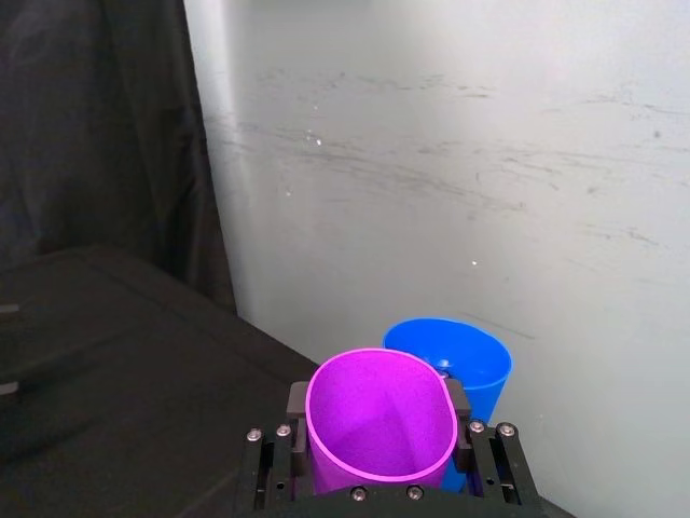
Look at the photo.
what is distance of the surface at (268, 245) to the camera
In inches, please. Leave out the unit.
37.6

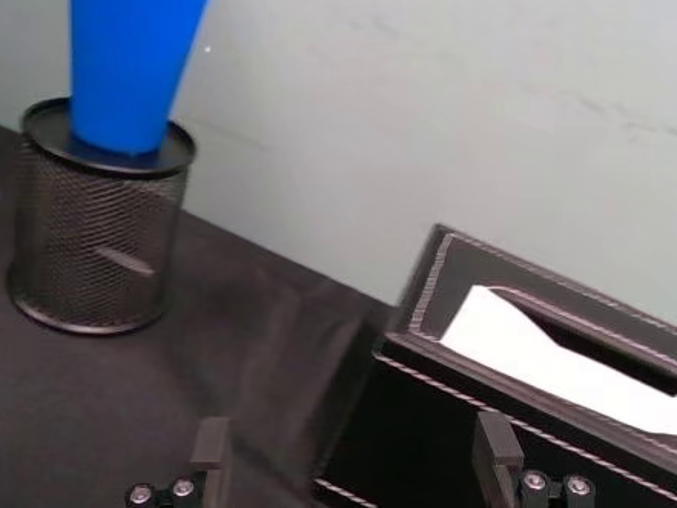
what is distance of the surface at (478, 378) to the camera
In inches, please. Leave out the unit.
8.6

